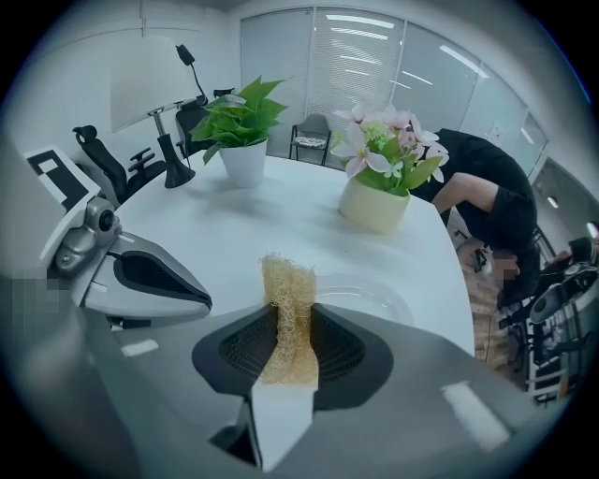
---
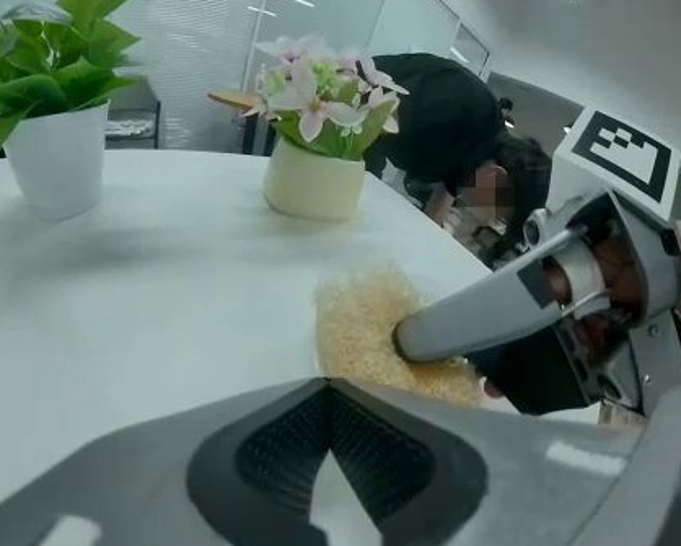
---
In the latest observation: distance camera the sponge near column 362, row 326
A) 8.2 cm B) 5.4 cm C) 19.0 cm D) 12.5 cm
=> D) 12.5 cm
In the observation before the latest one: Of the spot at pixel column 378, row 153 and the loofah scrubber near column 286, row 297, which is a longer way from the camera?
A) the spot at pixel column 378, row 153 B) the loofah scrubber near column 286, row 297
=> A) the spot at pixel column 378, row 153
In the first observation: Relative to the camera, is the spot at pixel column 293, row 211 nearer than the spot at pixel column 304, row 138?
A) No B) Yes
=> B) Yes
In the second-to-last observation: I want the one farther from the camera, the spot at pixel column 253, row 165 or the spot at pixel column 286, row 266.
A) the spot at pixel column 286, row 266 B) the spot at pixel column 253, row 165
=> B) the spot at pixel column 253, row 165
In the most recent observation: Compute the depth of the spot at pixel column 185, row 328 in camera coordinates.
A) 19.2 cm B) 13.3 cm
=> B) 13.3 cm
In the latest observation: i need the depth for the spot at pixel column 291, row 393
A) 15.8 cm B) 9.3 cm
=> B) 9.3 cm
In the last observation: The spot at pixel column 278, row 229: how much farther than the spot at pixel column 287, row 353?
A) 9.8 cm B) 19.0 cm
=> A) 9.8 cm
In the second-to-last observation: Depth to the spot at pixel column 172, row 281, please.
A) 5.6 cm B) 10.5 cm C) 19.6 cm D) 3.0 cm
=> B) 10.5 cm
